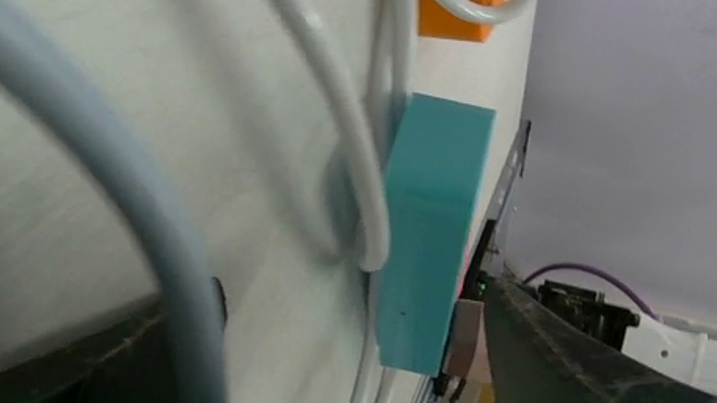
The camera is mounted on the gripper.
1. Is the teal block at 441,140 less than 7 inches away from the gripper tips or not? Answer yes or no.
Yes.
